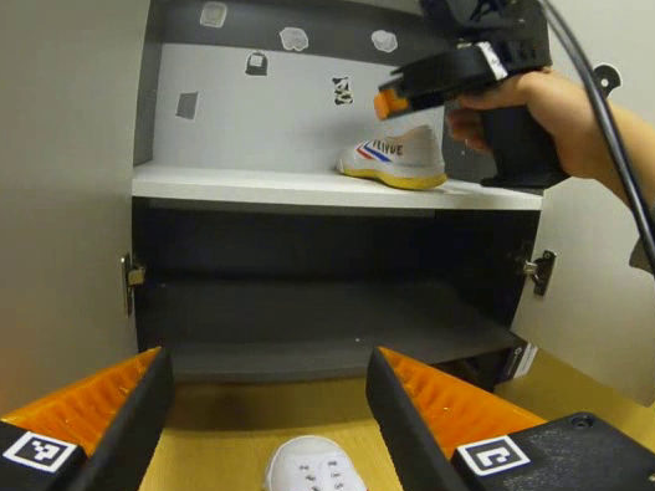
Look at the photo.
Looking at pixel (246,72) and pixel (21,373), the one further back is pixel (246,72).
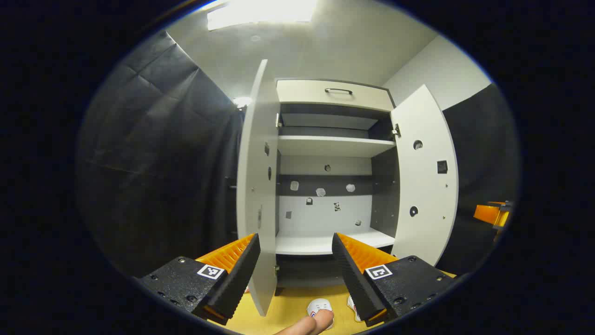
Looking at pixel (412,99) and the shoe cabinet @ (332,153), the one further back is the shoe cabinet @ (332,153).
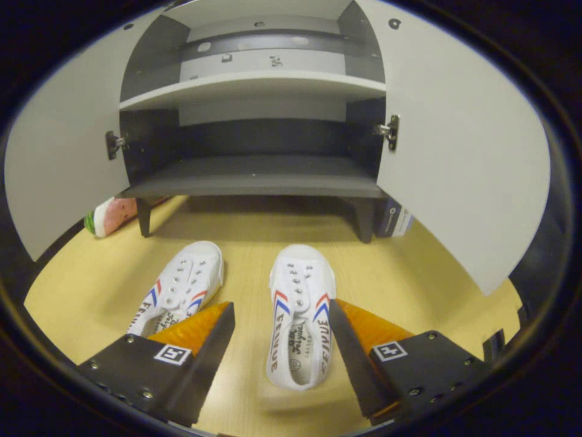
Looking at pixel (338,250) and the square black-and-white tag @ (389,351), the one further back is pixel (338,250).
